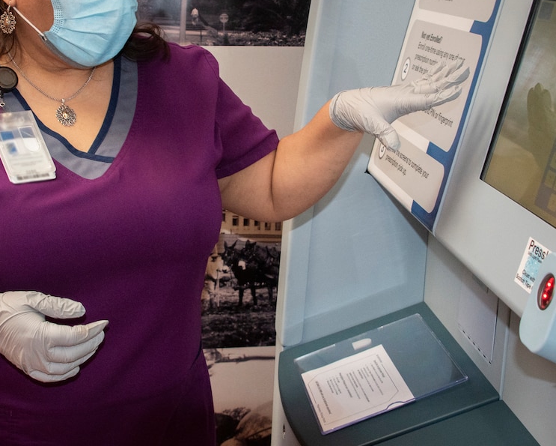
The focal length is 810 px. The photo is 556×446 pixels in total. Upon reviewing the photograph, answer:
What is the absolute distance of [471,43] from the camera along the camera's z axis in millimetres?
1259

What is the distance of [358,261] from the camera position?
5.73ft

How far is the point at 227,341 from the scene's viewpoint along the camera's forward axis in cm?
225

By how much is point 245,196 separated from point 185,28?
662 mm

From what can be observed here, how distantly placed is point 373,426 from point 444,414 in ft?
0.42

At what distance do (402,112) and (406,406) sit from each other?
54 cm

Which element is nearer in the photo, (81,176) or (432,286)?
(81,176)

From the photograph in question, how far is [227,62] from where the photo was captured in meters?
2.04

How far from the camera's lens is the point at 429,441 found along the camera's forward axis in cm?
139

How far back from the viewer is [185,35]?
199 centimetres

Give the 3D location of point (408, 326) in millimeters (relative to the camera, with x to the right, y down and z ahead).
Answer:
(268, 214, 1723)

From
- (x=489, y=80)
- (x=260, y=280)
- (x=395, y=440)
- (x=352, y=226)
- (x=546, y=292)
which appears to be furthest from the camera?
(x=260, y=280)

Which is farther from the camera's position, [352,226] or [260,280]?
[260,280]

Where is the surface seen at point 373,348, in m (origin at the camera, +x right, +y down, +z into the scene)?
(0.19, 0.25, 1.67)

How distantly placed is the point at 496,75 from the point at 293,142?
40 cm

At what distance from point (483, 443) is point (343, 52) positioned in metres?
0.78

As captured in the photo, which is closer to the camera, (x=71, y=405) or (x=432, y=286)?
(x=71, y=405)

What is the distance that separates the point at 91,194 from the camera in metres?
1.20

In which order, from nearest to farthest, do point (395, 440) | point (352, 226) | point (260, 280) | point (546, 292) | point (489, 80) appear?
point (546, 292), point (489, 80), point (395, 440), point (352, 226), point (260, 280)

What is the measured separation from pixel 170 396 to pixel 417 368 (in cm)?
50

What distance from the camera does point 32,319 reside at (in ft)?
3.56

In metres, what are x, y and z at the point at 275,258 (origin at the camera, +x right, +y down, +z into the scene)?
(-0.01, 0.10, 2.24)

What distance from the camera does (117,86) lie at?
1348 millimetres
